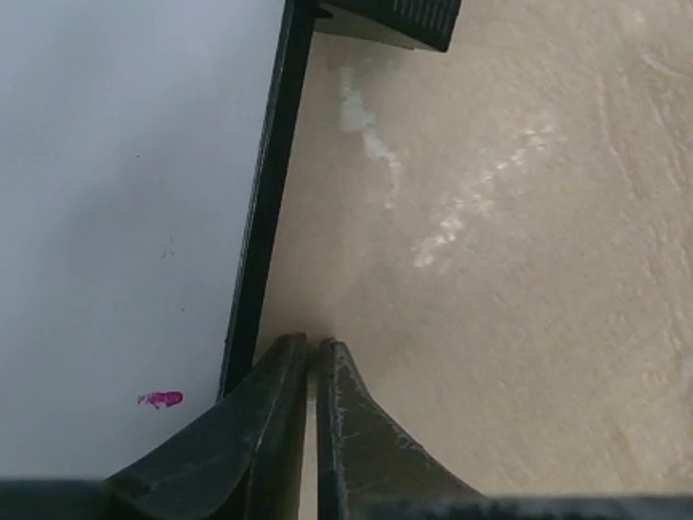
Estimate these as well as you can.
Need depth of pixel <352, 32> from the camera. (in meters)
I'd estimate 0.126 m.
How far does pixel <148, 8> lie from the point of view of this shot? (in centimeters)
The depth is 12.5 cm.
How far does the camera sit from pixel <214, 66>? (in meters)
Roughly 0.129 m.
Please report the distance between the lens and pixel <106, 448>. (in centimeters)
15.1 cm from the camera.
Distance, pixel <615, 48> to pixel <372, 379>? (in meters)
Just about 0.087 m.
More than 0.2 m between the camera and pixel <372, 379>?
Nope.
